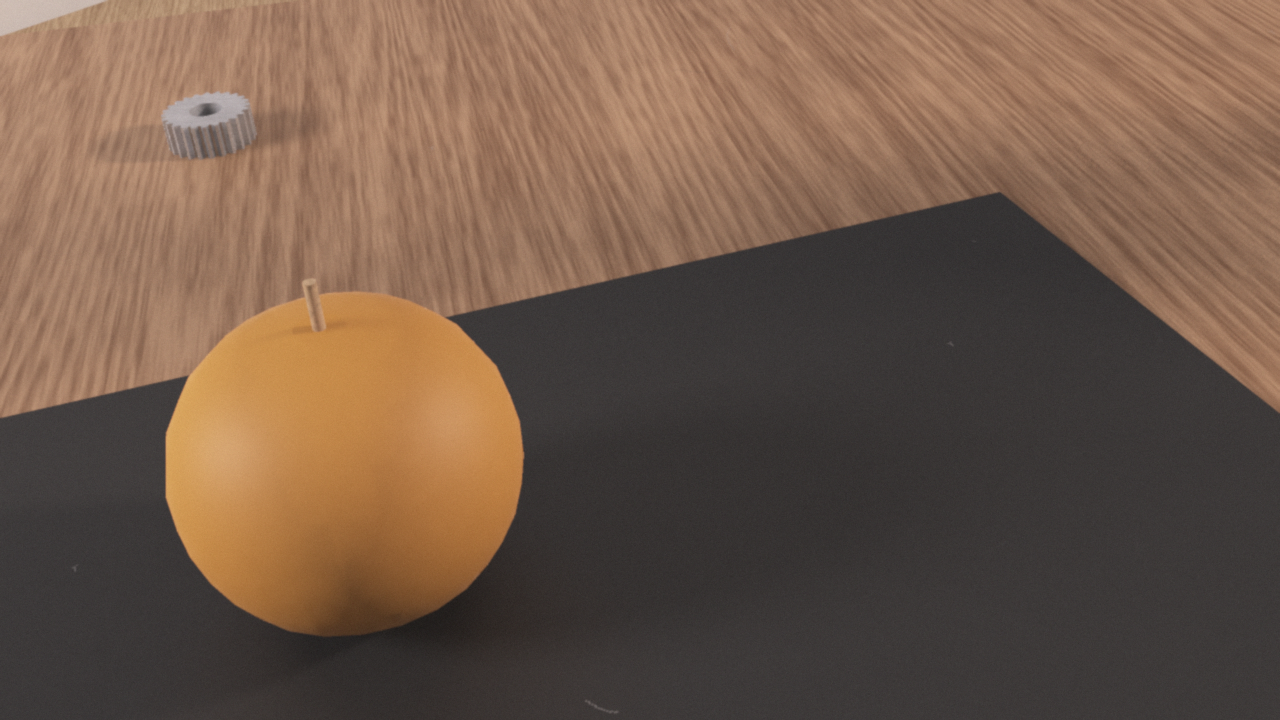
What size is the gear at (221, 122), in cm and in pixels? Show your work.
Real size: about 2.9 cm
Edges: (166, 135), (252, 115)
Size in the image = sqrt((252 - 166)^2 + (135 - 115)^2) = 88 px
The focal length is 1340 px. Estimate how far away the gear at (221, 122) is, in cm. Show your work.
Distance = focal length * real size / size in the image = 1340 * 2.9 / 88 = 44.2 cm
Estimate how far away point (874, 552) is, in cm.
28.6
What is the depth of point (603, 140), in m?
0.458
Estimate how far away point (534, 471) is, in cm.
31.4
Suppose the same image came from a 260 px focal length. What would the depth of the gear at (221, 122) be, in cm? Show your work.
Distance = focal length * real size / size in the image = 260 * 2.9 / 88 = 8.6 cm
